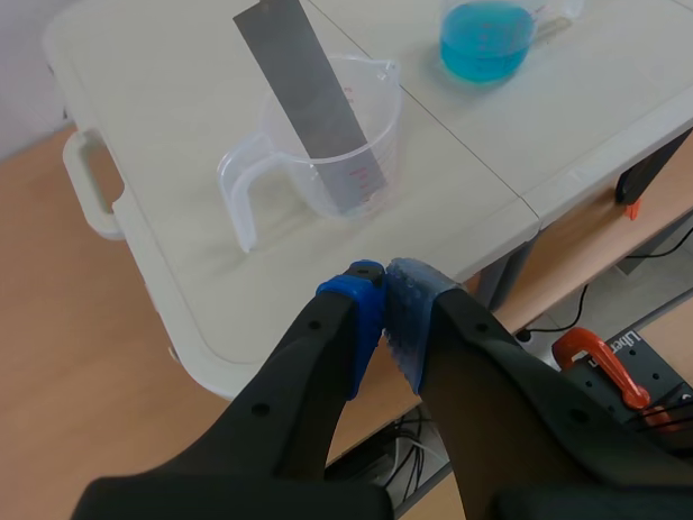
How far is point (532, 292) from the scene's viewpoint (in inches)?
20.60

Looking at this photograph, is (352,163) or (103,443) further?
(103,443)

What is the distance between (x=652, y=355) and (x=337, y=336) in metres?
0.49

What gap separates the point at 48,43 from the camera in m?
0.49

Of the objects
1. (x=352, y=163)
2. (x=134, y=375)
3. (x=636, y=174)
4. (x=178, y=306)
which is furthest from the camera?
(x=134, y=375)

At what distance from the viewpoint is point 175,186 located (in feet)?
1.23

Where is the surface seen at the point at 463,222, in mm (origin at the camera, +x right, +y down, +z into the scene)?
(87, -27, 328)

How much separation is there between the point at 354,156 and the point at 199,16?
0.35 m

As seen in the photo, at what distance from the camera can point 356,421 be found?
48.5 cm

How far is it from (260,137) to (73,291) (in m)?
0.47

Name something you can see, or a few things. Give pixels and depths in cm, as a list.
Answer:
- red clamp [614, 371]: 43.9 cm

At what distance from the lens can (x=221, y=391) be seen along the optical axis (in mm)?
293

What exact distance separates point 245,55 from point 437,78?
0.19 m

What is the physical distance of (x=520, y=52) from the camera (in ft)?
1.20

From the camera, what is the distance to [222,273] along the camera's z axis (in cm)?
33.2

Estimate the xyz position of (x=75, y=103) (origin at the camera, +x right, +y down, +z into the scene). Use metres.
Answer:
(-0.269, -0.155, 0.436)

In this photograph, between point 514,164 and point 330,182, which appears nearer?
point 330,182

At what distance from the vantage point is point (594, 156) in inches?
13.36
